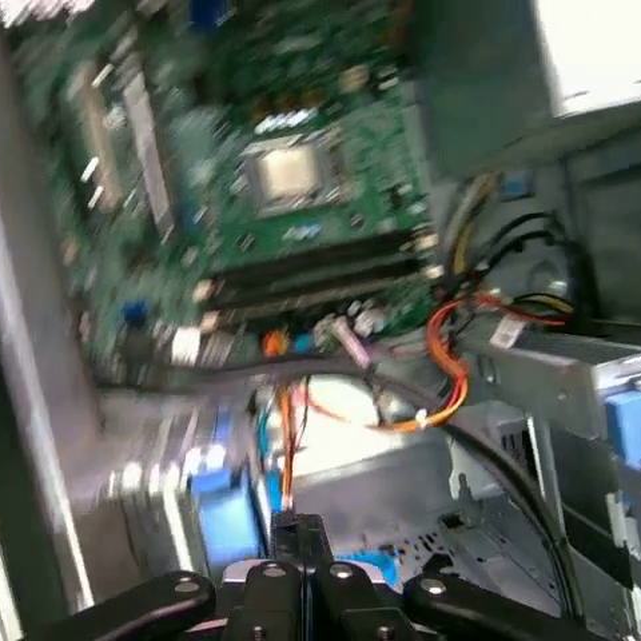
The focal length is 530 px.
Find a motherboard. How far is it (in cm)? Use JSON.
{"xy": [231, 146], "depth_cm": 34.8}
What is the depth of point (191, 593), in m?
0.101
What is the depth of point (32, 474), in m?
0.199
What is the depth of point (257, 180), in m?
0.349
